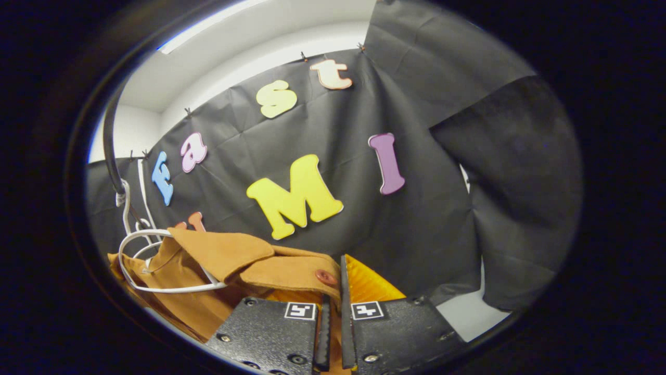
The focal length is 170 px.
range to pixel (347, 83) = 0.726m
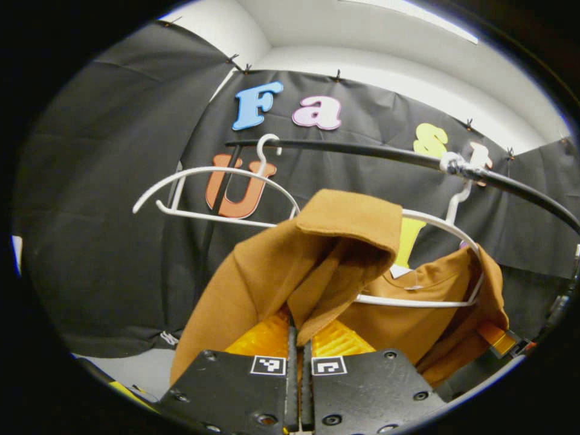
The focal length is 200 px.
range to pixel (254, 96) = 0.754m
